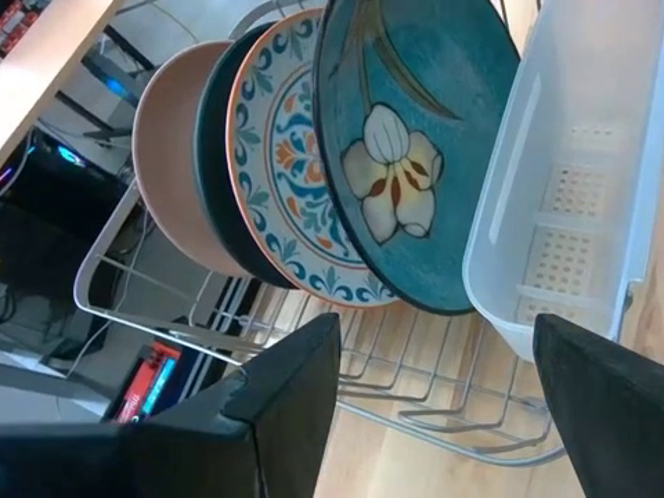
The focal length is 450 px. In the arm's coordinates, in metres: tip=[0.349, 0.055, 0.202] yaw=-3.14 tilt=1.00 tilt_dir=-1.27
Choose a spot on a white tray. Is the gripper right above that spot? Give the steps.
White tray: pixel (581, 180)
Where the gripper would land: (563, 459)
Offset right in the picture ≈ 0.051 m
Offset up in the picture ≈ 0.167 m
Picture right, in the arm's axes = (cos(yaw), sin(yaw)) = (cos(-3.14), sin(-3.14)) = (-1.000, -0.002)
Picture up, in the arm's axes = (-sin(yaw), cos(yaw)) = (0.002, -1.000)
Move = offset right × picture right + offset up × picture up = 0.051 × (-1.000, -0.002) + 0.167 × (0.002, -1.000) = (-0.051, -0.167) m
Target = tip + move = (0.349, 0.055) + (-0.051, -0.167) = (0.298, -0.112) m
Length of the move = √((-0.051)² + (-0.167)²) = 0.175 m
Lined up (within 0.02 m)? 0.175 ≥ 0.02, so no
